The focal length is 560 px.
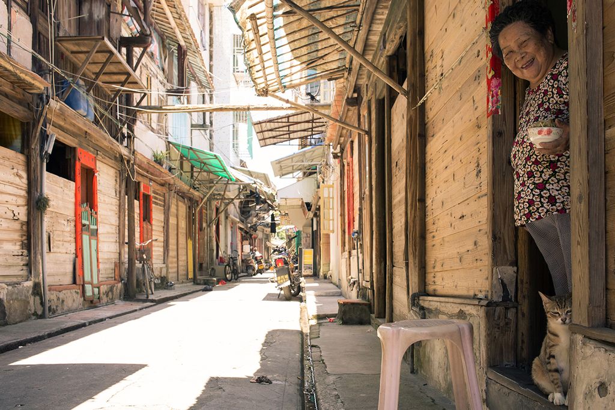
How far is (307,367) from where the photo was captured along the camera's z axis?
5.88 m

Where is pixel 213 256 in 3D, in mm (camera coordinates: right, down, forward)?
(-4673, 2568, 27703)

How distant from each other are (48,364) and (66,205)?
231 inches

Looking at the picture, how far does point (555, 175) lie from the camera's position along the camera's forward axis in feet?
8.10

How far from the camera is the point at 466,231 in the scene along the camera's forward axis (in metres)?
3.76

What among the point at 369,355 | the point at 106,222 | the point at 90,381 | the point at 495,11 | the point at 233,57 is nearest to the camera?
the point at 495,11

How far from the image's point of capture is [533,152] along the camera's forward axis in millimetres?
2555

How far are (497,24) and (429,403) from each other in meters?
2.57

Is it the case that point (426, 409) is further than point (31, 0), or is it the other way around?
point (31, 0)

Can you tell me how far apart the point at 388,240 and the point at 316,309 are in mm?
3515

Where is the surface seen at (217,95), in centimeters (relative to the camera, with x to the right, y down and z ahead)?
(-534, -653, 3312)

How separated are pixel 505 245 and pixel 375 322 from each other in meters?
4.75

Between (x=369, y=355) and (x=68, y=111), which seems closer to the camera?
(x=369, y=355)

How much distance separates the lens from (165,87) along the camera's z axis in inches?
757

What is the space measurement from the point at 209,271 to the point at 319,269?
5.17 metres

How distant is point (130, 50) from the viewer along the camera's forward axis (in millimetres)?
13617

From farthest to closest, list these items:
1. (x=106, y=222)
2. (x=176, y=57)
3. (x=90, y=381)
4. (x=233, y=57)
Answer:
(x=233, y=57), (x=176, y=57), (x=106, y=222), (x=90, y=381)

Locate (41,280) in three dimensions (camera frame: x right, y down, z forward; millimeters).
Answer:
(-4459, 1257, 9328)

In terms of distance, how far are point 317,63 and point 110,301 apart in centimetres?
753

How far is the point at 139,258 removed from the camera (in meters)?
14.8

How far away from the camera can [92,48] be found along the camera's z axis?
1062 centimetres

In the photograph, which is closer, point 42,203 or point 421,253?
point 421,253

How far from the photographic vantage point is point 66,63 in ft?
36.8
